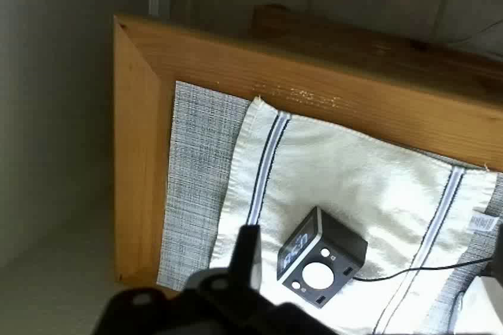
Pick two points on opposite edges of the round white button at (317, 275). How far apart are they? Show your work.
True span: about 3.8 cm
Endpoints: (304, 269), (331, 282)
Span in the image = sqrt((331 - 304)^2 + (282 - 269)^2) = 30 px
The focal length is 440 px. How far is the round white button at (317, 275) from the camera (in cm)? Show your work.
Distance = focal length * true span / span in the image = 440 * 3.8 / 30 = 55.7 cm
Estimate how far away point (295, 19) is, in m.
1.108
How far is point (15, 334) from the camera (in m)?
0.674
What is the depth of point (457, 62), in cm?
101.6
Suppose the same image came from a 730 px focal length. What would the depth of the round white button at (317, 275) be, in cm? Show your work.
Distance = focal length * true span / span in the image = 730 * 3.8 / 30 = 92.5 cm
